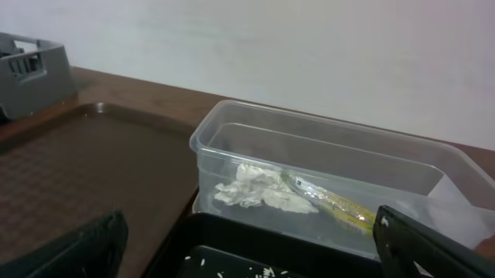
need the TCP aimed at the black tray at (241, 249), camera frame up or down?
down
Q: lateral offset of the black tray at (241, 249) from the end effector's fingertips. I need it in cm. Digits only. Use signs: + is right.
-0.4
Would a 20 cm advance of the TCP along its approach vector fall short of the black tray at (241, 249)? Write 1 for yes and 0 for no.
0
